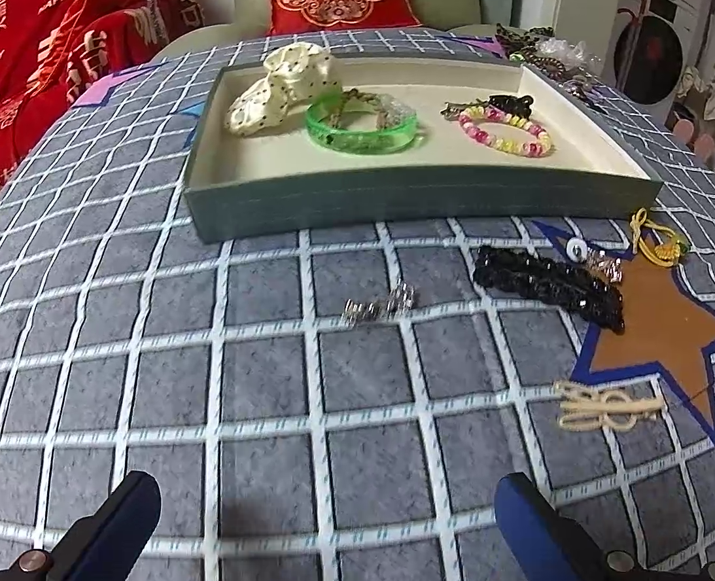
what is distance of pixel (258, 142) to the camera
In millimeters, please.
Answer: Approximately 263mm.
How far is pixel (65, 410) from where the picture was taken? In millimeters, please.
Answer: Approximately 136mm.
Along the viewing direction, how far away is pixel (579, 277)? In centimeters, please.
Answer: Approximately 18.2cm.
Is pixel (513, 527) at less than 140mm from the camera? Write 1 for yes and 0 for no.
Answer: 1
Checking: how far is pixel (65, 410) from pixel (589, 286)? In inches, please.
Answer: Approximately 9.9in.
